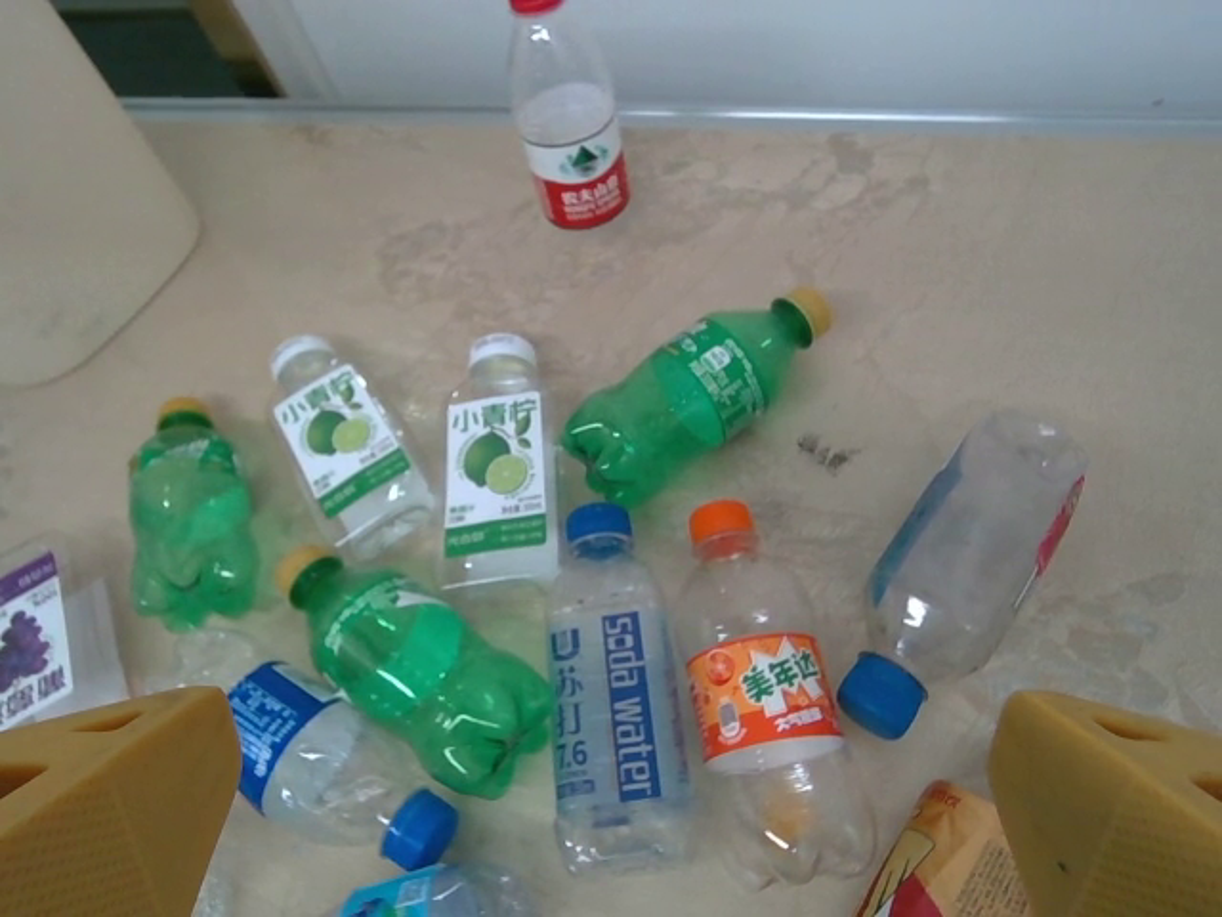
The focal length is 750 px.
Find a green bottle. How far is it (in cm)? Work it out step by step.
Location: (701, 386)
Edges: (587, 469), (826, 304)
Span in the image = √((826 − 587)² + (469 − 304)²) = 290 px
True span ≈ 15.8 cm
Depth = focal length × true span ÷ span in the image = 750 × 15.8 ÷ 290 = 40.9 cm
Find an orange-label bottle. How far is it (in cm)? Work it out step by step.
Location: (760, 692)
Edges: (693, 705), (825, 680)
Span in the image = √((825 − 693)² + (705 − 680)²) = 134 px
True span ≈ 5.3 cm
Depth = focal length × true span ÷ span in the image = 750 × 5.3 ÷ 134 = 29.7 cm
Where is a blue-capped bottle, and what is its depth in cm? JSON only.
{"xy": [621, 763], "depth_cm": 28.9}
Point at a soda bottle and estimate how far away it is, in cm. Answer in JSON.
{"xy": [982, 533], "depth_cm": 32.0}
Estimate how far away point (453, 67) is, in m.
0.705
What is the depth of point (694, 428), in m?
0.382
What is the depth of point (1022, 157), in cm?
49.3
